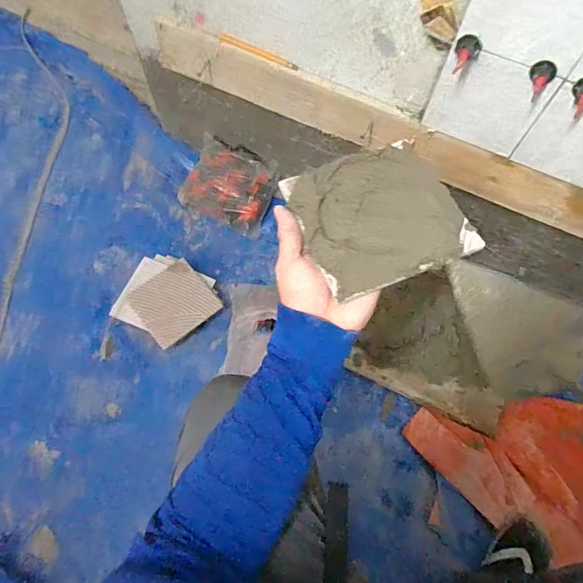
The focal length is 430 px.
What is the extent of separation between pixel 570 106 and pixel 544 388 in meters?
0.410

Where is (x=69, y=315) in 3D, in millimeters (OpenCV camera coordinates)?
(-496, 54, 963)

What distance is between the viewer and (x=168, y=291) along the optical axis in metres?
0.919

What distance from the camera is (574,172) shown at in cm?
64.1

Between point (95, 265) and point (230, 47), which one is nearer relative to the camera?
point (230, 47)

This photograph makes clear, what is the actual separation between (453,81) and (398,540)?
79.3 centimetres

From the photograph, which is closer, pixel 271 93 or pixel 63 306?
pixel 271 93

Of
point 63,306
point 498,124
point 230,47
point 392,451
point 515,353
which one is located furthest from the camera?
point 63,306

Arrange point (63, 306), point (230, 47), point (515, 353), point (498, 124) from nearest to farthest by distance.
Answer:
point (515, 353), point (498, 124), point (230, 47), point (63, 306)

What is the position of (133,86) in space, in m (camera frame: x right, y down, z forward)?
(-0.478, -0.620, 1.278)

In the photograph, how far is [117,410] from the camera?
35.12 inches

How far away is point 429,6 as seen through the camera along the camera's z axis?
1.786 feet

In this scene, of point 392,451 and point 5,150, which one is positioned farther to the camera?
point 5,150

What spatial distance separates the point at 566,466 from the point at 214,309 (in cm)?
80.1

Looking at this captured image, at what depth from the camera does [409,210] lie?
380mm

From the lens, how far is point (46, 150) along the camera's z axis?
116.7 centimetres

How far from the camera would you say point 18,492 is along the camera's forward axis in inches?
32.39

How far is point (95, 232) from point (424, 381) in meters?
0.846

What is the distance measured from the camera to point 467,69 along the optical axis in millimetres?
580

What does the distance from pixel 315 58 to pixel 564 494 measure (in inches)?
38.19

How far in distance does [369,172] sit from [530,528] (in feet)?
2.689

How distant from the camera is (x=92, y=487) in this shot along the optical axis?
2.784ft

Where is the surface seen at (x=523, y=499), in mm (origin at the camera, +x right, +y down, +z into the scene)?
(466, 417, 854)
